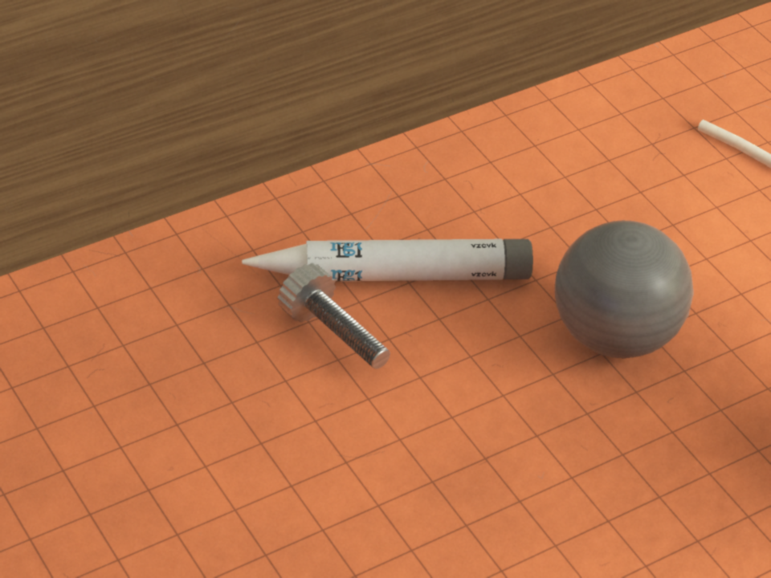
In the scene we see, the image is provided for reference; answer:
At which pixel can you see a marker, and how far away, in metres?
(407, 259), 0.845 metres

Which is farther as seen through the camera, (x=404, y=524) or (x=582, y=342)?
(x=582, y=342)

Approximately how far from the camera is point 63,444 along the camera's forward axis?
784mm

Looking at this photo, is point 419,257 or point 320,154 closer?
point 419,257

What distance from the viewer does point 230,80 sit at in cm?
193.8

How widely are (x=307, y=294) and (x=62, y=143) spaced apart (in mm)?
1079

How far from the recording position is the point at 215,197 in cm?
181.9

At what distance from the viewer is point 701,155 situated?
36.42 inches

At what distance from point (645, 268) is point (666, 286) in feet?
0.04

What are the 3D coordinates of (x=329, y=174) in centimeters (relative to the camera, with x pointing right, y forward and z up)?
(-2.5, 90.4, 5.2)

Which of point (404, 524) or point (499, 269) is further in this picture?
point (499, 269)

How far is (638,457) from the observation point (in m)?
0.79

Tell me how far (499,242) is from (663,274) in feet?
0.28

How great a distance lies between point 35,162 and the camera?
72.46 inches

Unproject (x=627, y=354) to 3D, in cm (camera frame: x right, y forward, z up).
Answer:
(9.8, 80.9, -2.7)

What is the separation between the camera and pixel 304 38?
6.530 feet

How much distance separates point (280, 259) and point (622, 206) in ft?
0.53

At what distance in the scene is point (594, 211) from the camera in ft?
2.93
